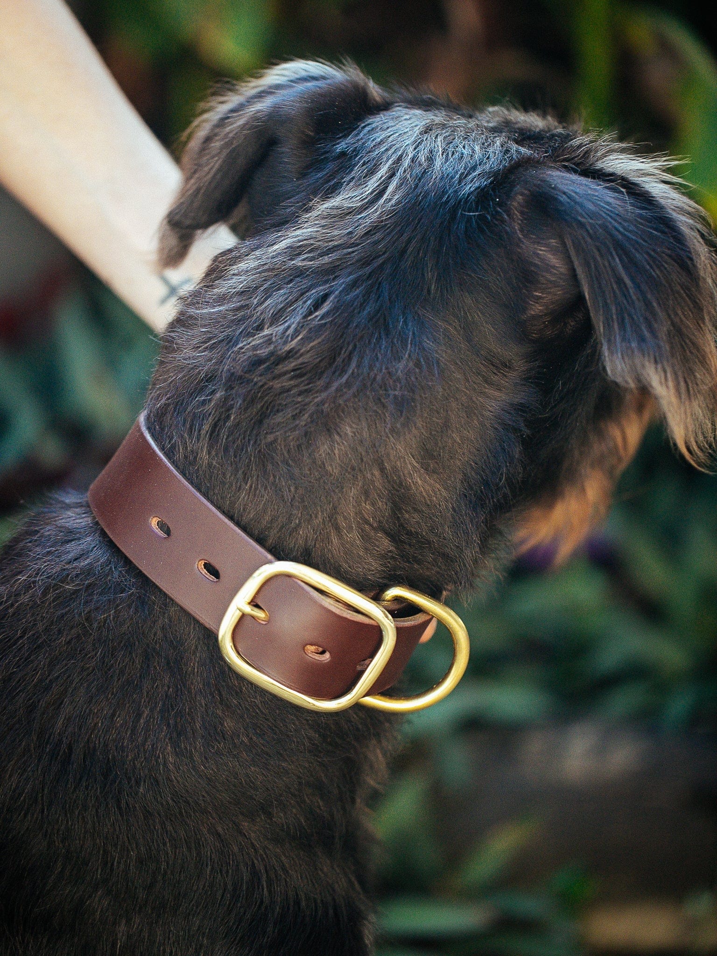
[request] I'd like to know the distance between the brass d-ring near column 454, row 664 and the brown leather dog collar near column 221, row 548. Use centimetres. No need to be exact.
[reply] Best guess: 8 centimetres.
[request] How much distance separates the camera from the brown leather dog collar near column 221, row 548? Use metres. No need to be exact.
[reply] 0.35 metres.
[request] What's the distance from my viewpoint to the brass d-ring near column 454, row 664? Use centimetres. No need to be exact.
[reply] It's 37 centimetres away.
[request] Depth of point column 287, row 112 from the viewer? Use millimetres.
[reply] Around 400 millimetres.
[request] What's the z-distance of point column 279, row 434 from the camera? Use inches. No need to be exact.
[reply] The camera is 14 inches from point column 279, row 434.
